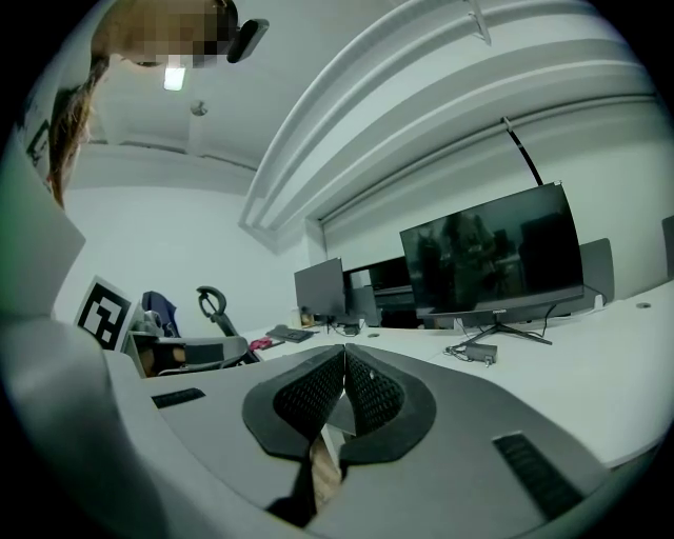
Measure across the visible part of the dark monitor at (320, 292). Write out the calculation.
Real span ≈ 34.3 cm
Edge pixels: (318, 264), (322, 314)
Span in the image = √((322 − 318)² + (314 − 264)²) = 50 px
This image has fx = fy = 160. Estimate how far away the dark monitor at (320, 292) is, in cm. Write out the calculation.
Depth = focal length × real span ÷ span in the image = 160 × 34.3 ÷ 50 = 109.8 cm
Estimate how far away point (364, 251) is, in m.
1.274
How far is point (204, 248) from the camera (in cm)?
145.6
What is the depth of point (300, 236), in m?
1.587
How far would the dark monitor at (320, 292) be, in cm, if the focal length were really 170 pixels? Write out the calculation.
Depth = focal length × real span ÷ span in the image = 170 × 34.3 ÷ 50 = 116.6 cm
